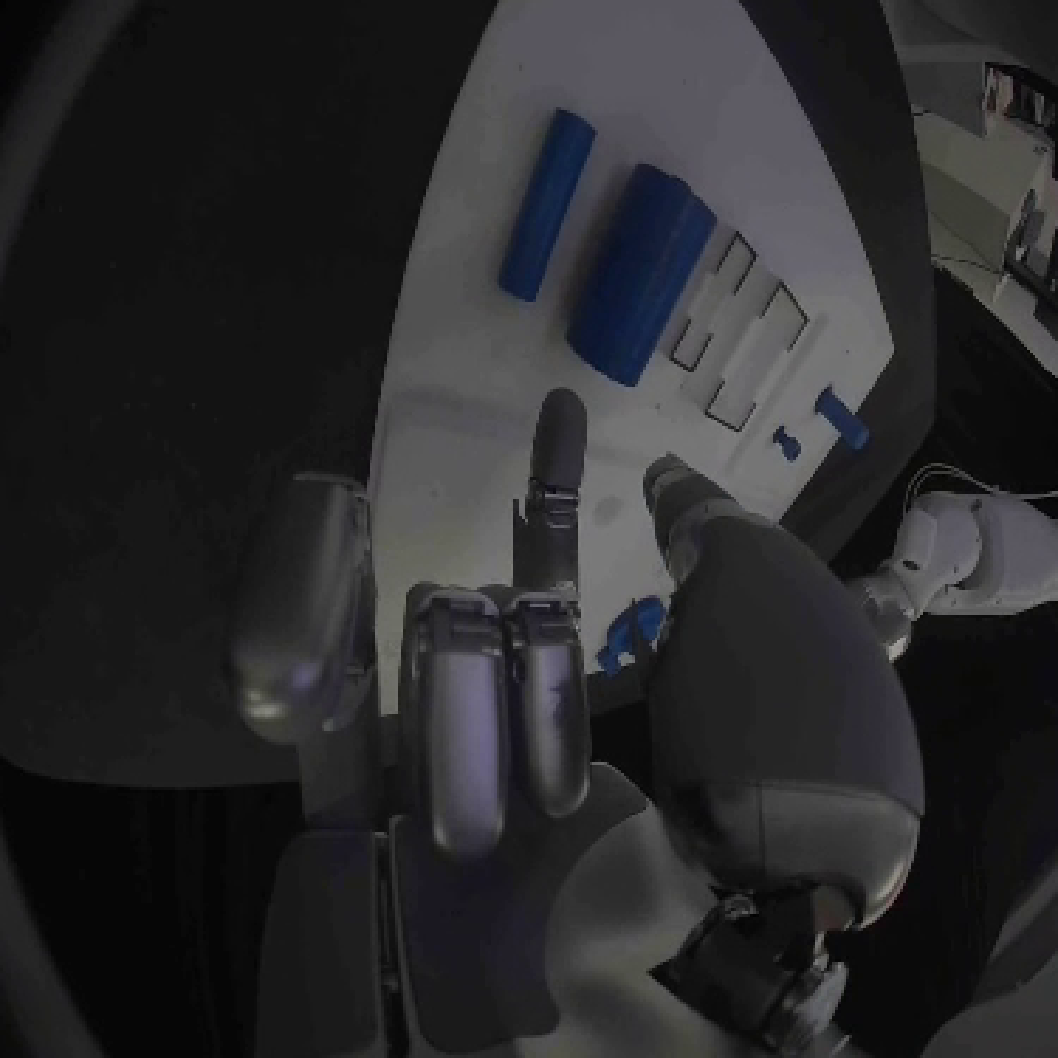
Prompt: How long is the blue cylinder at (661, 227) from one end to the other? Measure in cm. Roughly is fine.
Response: about 6 cm

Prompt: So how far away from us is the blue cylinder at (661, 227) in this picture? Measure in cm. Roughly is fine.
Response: about 11 cm

